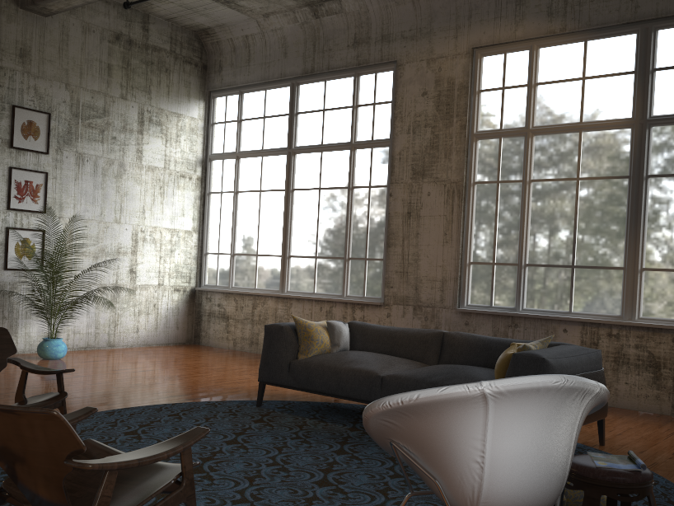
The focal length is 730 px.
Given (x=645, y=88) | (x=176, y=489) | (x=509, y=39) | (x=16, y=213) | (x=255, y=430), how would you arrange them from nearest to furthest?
1. (x=176, y=489)
2. (x=255, y=430)
3. (x=645, y=88)
4. (x=509, y=39)
5. (x=16, y=213)

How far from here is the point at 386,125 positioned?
10.4 metres

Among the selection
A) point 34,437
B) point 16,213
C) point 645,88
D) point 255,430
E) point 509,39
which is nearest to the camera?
point 34,437

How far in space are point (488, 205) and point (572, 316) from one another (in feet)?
5.80

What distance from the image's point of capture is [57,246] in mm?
9534

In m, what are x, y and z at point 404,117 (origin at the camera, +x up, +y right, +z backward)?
(1.86, 0.93, -10.14)

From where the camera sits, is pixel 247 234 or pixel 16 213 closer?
pixel 16 213

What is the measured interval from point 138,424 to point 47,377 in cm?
269

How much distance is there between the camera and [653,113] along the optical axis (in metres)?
8.27

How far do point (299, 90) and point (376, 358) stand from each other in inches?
235

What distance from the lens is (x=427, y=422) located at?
2.58 m

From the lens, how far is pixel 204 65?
494 inches

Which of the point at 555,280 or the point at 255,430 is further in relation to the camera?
the point at 555,280

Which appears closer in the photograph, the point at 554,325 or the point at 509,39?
the point at 554,325

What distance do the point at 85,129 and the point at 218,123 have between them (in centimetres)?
246

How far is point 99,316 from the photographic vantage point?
1096 cm

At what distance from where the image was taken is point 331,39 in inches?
433

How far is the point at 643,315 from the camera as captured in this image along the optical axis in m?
8.20

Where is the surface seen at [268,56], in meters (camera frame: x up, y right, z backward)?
(3.13, -1.10, -11.76)

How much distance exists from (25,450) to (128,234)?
8.85 m

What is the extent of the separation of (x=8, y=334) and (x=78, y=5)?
5.73 meters

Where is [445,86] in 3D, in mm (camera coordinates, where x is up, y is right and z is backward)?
(2206, 1433, -9794)

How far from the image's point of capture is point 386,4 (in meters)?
10.3
